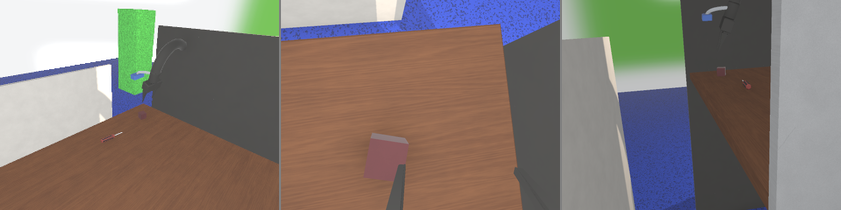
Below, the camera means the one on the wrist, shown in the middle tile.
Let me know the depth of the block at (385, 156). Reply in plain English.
Approximately 7.7 inches.
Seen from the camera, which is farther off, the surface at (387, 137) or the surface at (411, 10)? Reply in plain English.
The surface at (411, 10) is the more distant one.
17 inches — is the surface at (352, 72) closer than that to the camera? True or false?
true
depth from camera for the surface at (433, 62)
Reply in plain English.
Depth: 9.4 inches.
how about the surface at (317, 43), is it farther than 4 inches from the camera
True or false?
true
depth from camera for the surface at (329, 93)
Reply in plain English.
The depth is 8.6 inches.
